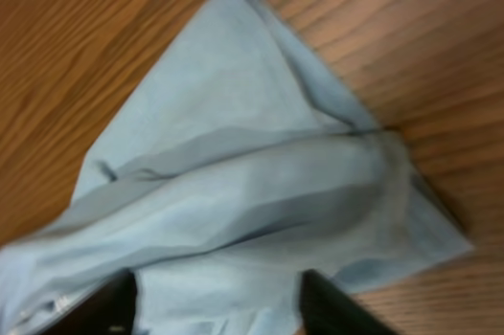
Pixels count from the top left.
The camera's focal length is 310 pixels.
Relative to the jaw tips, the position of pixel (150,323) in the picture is lower.
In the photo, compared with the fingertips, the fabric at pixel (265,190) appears higher.
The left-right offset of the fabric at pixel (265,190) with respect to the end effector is 25 millimetres to the right.
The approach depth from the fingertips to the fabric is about 75 millimetres.
